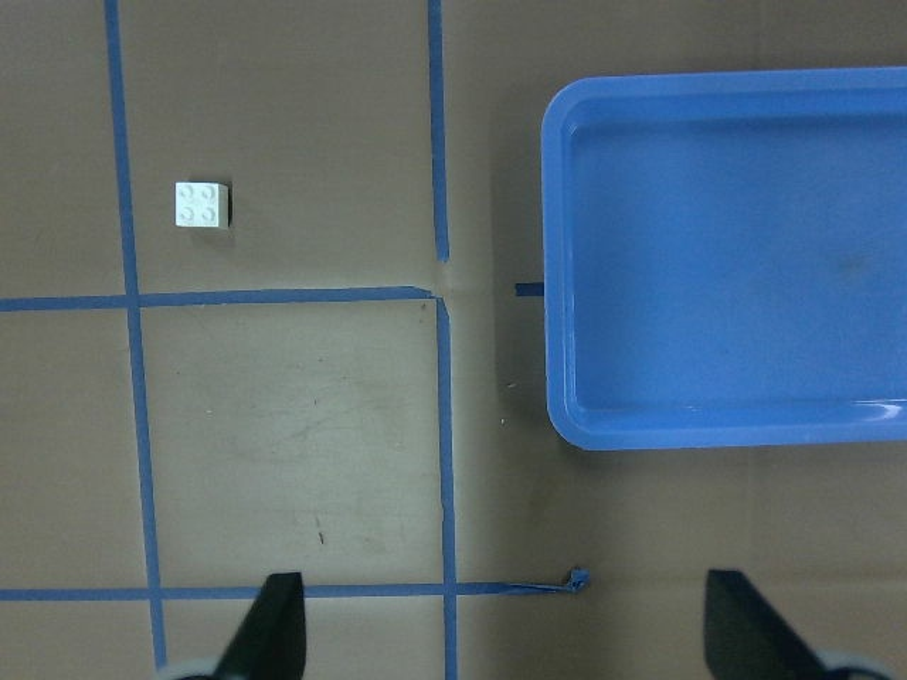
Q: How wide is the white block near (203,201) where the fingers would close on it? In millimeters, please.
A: My estimate is 36 mm.
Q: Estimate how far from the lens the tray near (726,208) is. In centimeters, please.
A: Its depth is about 49.3 cm.
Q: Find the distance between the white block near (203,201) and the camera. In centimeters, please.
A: Estimated at 48.5 cm.
